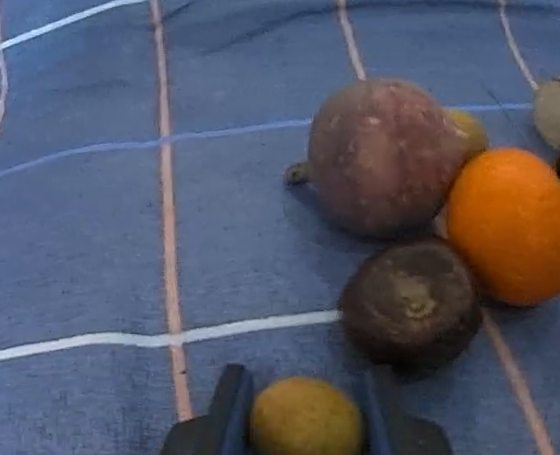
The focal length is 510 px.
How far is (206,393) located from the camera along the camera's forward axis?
124 mm

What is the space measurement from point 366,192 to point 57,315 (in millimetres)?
99

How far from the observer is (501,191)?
0.121 m

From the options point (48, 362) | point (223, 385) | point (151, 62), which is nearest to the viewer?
point (223, 385)

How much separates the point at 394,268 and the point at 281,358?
3.9 cm

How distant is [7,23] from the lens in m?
0.226

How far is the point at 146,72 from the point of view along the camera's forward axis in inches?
8.81

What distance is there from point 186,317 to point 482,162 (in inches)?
3.72

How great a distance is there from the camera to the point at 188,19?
8.95 inches

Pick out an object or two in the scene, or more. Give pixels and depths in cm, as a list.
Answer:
- cloth (75,219): 16.9 cm
- small yellow-green fruit (306,434): 9.7 cm
- big purple-brown round fruit (382,159): 13.4 cm

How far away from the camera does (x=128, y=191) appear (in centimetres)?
17.8

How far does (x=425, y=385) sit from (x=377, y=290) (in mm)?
29

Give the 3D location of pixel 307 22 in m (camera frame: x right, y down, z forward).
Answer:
(0.012, -0.100, 0.230)

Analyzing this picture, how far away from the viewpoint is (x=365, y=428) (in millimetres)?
105

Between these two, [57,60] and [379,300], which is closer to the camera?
[379,300]

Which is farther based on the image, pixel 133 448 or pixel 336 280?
pixel 336 280

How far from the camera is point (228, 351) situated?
5.22 inches

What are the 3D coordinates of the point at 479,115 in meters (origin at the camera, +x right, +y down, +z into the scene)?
(0.088, -0.051, 0.208)
